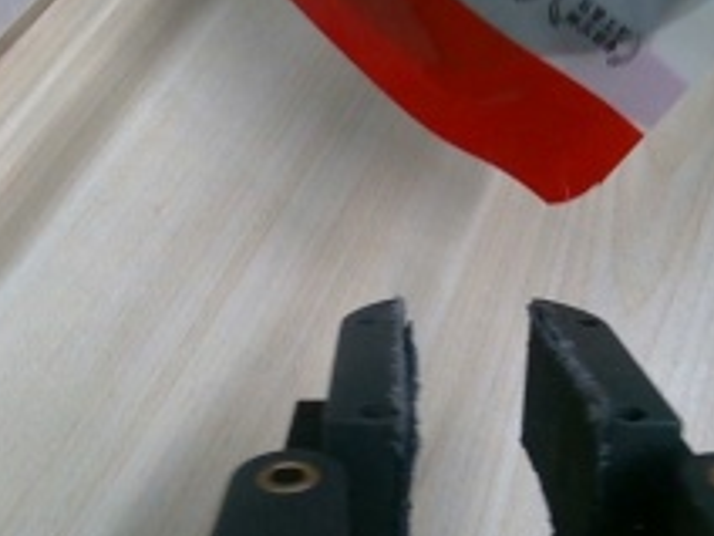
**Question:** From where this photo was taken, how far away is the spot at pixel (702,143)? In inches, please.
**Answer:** 7.6 in.

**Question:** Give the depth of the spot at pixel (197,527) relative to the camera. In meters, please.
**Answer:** Approximately 0.128 m.

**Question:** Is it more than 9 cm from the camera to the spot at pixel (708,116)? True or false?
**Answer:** True.

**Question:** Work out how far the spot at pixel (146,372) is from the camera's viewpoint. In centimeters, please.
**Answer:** Estimated at 14.1 cm.

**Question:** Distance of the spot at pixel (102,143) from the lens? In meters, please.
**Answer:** Looks like 0.163 m.

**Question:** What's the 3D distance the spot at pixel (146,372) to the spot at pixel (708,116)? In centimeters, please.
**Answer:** Estimated: 16.0 cm.

